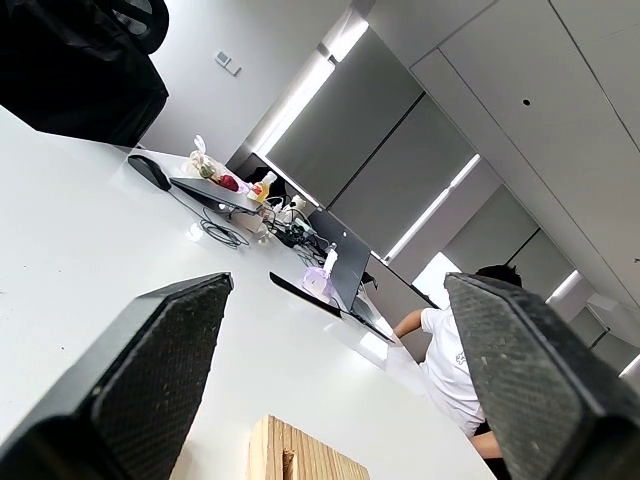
Guess how far the spot at x=161, y=228 is from the lens. Report lengths in inches.

20.9 in

What's farther from the viewpoint: the spot at x=349, y=373 or the spot at x=110, y=137?

the spot at x=110, y=137

Measure the straight-line distance from the spot at x=308, y=365 to the spot at x=204, y=369. Report lengths in inches.

17.0 in

How far back from the lens is the spot at x=28, y=370 (inches)?

7.7 in

I'd like to know the distance between the spot at x=153, y=116 and the spot at x=28, y=370. Report lengths in inches.

31.9 in

How far does the camera sit from the spot at x=204, y=369 (inches)?

3.3 in

What's the camera depth reading for the spot at x=153, y=116 (inches)?

31.8 in

